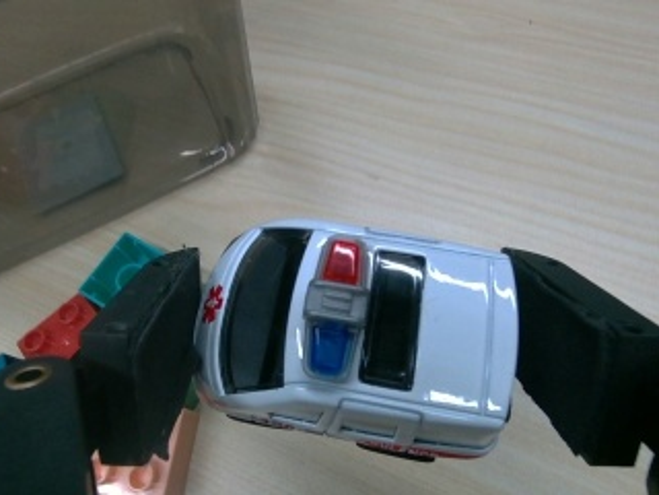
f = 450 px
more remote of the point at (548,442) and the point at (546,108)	point at (546,108)
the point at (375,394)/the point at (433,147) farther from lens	point at (433,147)
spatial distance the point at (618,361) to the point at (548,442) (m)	0.119
